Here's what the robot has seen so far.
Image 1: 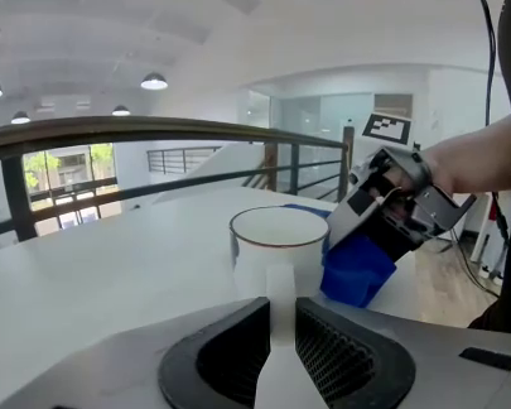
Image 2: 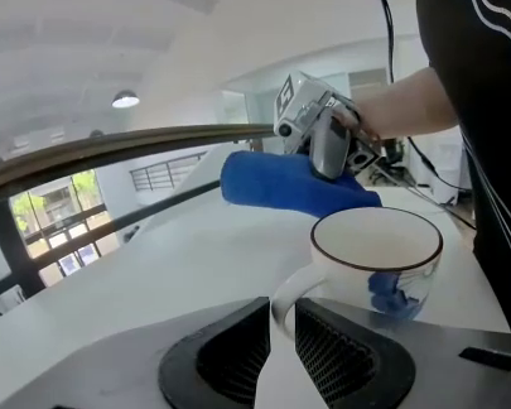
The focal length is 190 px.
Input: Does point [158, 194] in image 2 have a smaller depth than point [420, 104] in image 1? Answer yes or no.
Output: no
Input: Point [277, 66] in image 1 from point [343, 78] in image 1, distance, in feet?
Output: 4.9
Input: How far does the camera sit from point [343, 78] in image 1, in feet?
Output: 11.0
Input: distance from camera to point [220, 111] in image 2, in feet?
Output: 14.0
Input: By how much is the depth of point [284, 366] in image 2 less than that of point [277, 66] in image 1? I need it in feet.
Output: 9.8
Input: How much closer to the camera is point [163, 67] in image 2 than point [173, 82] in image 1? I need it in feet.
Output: 3.0
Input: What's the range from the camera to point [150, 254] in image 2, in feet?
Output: 1.1
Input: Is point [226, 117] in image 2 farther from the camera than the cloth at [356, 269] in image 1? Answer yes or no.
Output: yes
